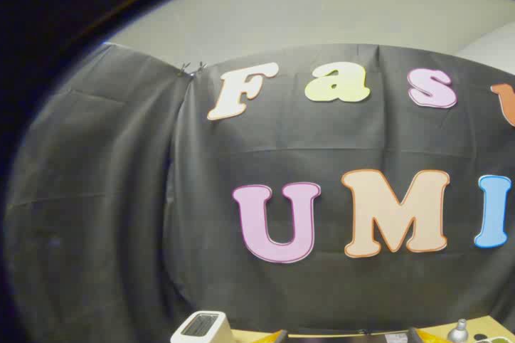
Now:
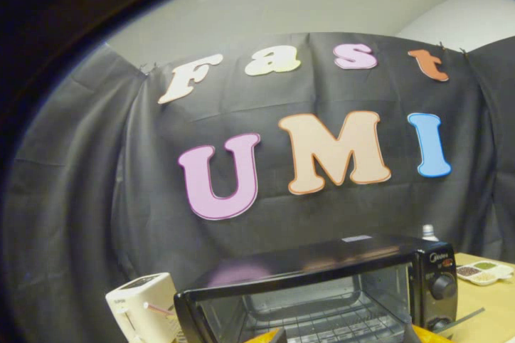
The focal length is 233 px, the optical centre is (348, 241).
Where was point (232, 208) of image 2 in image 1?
[288, 255]
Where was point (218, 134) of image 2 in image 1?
[276, 173]
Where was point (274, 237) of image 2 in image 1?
[325, 288]
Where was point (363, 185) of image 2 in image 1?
[418, 253]
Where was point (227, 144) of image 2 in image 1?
[286, 189]
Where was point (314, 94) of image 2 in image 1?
[383, 138]
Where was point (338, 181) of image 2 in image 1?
[394, 248]
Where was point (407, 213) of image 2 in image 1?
[453, 282]
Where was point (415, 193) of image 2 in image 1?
[465, 262]
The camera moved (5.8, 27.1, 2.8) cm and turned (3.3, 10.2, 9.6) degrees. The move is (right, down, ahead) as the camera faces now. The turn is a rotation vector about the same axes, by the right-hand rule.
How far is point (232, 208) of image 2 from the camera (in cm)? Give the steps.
In image 1: (288, 255)
Lens distortion: too large to triangulate
Estimated depth ≈ 69.0 cm
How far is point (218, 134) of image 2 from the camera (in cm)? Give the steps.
In image 1: (276, 173)
Lens distortion: too large to triangulate
Estimated depth ≈ 64.3 cm
